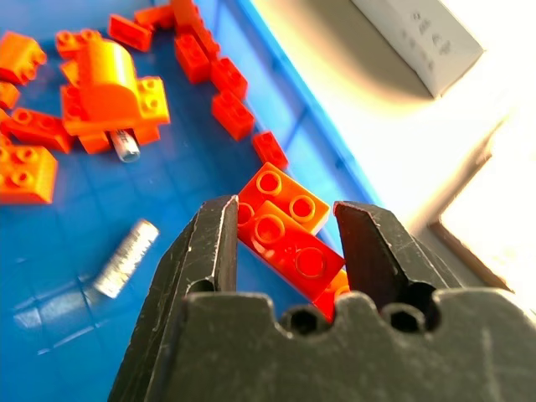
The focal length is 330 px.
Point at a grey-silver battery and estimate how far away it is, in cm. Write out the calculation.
Location: (126, 260)
Edges: (103, 293), (150, 223)
Span in the image = √((150 − 103)² + (293 − 223)²) = 84 px
Actual span ≈ 4.4 cm
Depth = focal length × actual span / span in the image = 330 × 4.4 / 84 = 17.3 cm
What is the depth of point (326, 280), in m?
0.110
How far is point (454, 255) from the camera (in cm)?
22.0
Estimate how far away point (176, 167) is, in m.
0.217
